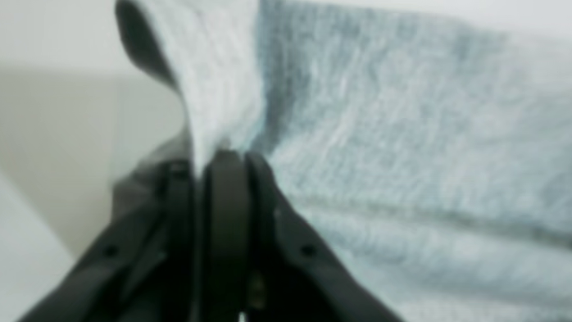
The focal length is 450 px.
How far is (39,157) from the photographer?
0.198 meters

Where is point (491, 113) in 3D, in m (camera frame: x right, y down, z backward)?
(0.095, -0.021, -0.232)

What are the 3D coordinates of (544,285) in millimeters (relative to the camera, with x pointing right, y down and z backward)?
(121, 60, -227)

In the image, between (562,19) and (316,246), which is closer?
(316,246)

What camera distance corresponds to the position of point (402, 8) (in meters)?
0.242

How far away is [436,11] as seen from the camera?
245 millimetres

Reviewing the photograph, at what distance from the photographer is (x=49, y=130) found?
0.656ft

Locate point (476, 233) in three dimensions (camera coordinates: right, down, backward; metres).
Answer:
(0.088, 0.035, -0.224)

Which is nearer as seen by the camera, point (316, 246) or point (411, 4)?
point (316, 246)

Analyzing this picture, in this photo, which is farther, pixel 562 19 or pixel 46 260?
pixel 562 19

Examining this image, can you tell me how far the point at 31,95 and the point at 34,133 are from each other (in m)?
0.018

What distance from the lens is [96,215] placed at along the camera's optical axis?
0.201m

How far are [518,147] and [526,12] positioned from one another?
0.072 m

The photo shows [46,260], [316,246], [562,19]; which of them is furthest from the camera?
[562,19]

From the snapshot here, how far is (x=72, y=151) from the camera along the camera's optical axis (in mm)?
201

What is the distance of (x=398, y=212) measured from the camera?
21.7cm

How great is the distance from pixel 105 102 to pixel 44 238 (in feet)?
0.233

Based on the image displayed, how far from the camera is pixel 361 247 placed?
20.5 cm

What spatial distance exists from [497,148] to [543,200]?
34 mm

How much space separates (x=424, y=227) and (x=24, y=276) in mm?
190

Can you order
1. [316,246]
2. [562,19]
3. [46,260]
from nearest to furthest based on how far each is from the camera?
[316,246], [46,260], [562,19]

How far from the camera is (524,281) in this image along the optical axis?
8.86 inches

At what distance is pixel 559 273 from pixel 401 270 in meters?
0.078
